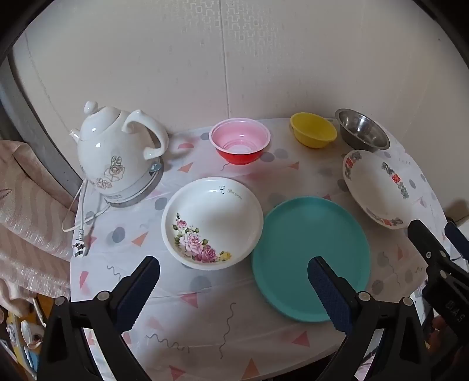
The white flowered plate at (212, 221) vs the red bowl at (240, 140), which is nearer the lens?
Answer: white flowered plate
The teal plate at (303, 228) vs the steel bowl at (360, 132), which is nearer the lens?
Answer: teal plate
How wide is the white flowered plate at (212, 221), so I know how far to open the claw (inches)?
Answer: 6.3
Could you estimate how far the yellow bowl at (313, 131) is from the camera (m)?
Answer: 0.422
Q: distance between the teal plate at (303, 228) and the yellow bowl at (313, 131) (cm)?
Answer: 29.0
